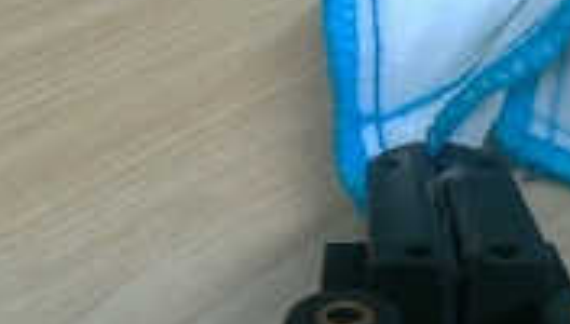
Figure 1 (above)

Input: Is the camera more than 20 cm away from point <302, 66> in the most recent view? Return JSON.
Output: {"value": false}
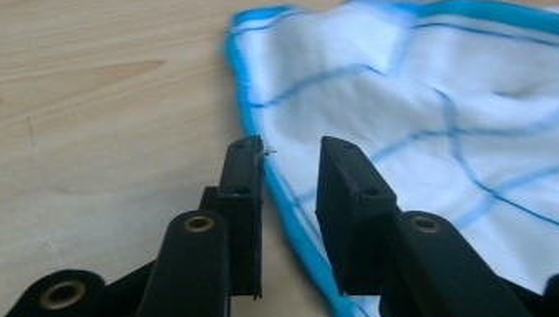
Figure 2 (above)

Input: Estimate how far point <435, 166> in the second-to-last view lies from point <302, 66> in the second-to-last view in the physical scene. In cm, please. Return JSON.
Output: {"value_cm": 6.7}
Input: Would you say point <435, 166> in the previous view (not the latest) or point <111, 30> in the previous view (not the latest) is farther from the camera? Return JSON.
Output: {"value": "point <111, 30> in the previous view (not the latest)"}
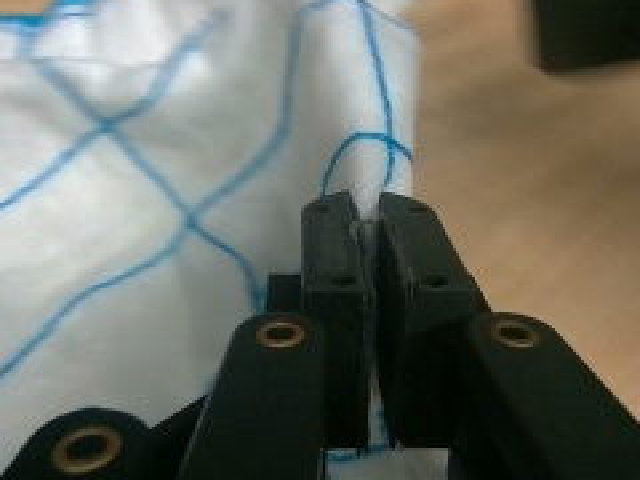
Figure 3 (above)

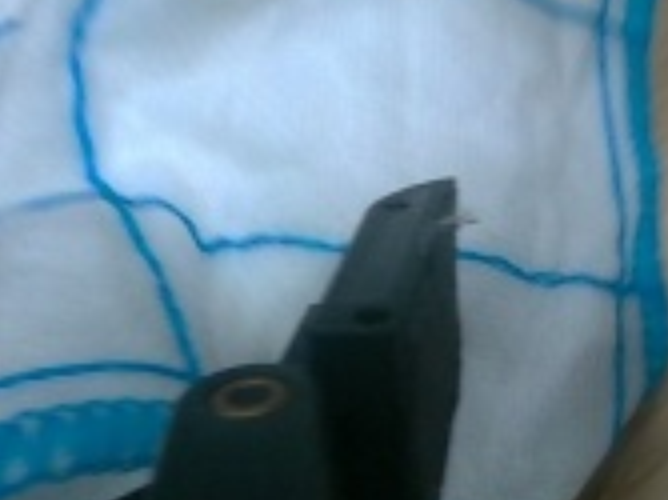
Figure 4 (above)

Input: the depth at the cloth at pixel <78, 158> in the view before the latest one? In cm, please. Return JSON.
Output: {"value_cm": 17.7}
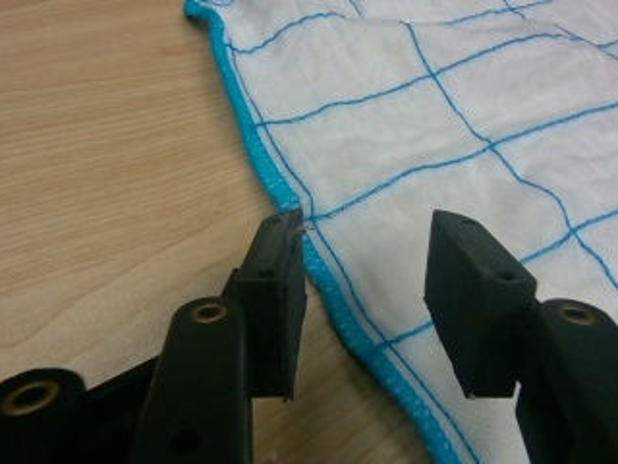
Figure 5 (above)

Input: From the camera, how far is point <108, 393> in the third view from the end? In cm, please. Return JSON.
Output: {"value_cm": 14.5}
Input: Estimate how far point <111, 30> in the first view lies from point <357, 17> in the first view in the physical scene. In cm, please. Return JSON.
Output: {"value_cm": 6.8}
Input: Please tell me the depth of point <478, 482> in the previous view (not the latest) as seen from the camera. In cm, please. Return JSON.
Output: {"value_cm": 9.6}
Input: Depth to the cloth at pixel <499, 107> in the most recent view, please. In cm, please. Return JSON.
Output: {"value_cm": 18.5}
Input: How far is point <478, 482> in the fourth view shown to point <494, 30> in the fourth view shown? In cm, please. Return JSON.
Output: {"value_cm": 6.6}
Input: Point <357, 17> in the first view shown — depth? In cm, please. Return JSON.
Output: {"value_cm": 12.8}
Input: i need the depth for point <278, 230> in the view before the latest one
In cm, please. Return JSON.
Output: {"value_cm": 11.3}
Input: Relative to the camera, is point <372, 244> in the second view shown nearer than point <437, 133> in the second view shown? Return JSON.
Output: {"value": true}
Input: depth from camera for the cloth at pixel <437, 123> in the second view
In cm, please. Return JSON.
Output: {"value_cm": 17.4}
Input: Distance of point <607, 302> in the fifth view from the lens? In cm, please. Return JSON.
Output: {"value_cm": 13.5}
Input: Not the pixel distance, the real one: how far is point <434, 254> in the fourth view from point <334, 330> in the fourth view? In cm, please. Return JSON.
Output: {"value_cm": 1.6}
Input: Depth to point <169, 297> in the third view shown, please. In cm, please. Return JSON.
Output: {"value_cm": 16.4}
